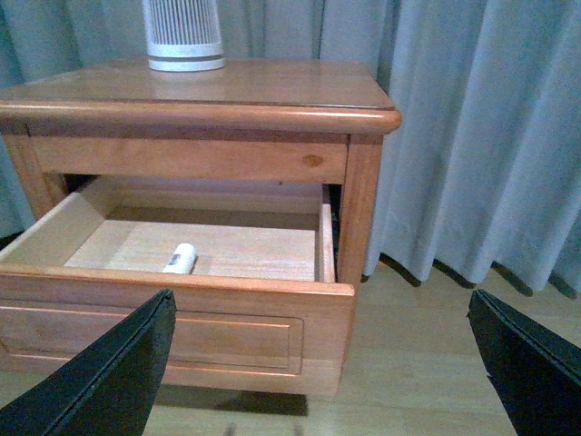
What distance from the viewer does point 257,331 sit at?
12.64 inches

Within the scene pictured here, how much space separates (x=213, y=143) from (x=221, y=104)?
0.152 feet

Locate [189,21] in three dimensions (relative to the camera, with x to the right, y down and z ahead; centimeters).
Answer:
(-15.7, -31.1, 55.5)

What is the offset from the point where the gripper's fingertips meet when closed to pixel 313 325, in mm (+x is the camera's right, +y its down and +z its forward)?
(12, 66, 210)

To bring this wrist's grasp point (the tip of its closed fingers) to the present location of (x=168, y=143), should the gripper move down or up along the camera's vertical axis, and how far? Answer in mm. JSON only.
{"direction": "up", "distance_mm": 115}

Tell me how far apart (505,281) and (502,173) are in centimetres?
31.7

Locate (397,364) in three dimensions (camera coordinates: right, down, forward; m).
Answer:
(0.209, 0.280, 0.708)

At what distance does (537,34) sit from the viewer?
0.635 meters

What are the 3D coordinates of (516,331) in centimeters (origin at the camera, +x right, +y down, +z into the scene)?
(5.1, 2.5, 8.2)

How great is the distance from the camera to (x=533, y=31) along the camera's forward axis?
0.637m

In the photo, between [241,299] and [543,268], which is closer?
[241,299]

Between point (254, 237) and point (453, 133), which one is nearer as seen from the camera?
point (254, 237)

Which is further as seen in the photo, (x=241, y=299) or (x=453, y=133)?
(x=453, y=133)

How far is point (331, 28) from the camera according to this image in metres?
0.689

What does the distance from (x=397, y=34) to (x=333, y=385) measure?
579mm

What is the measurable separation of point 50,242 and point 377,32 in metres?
0.666

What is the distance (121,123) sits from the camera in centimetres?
40.6

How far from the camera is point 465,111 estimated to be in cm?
67.2

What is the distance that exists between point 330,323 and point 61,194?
16.05 inches

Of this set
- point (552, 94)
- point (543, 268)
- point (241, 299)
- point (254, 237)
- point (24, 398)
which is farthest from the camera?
point (543, 268)

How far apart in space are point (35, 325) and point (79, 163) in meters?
0.203

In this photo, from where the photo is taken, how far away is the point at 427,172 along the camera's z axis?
787 millimetres

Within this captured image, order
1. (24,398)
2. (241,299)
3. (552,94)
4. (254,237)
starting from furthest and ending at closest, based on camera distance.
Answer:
1. (552,94)
2. (254,237)
3. (241,299)
4. (24,398)

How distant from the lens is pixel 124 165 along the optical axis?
445 mm

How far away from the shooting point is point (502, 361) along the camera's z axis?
8.6cm

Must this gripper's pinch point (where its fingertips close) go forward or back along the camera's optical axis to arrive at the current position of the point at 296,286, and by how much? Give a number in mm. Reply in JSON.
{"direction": "forward", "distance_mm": 193}

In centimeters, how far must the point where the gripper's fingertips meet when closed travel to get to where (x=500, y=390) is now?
4.9
